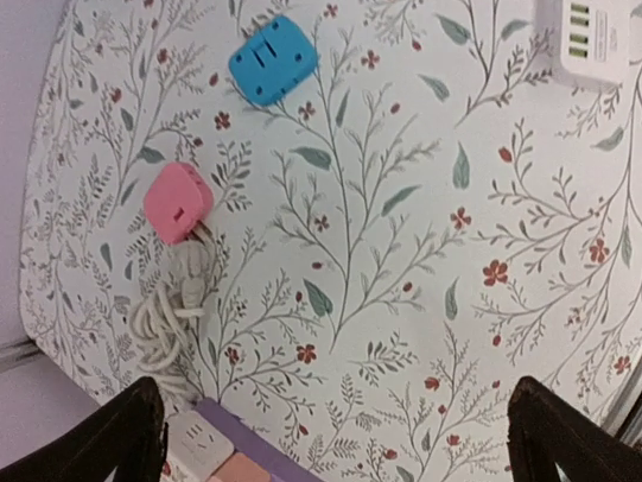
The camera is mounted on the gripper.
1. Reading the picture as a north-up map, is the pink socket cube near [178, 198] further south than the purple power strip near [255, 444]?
No
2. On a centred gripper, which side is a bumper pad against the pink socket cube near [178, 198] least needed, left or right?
Right
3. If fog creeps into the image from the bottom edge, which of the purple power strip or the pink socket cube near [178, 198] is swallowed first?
The purple power strip
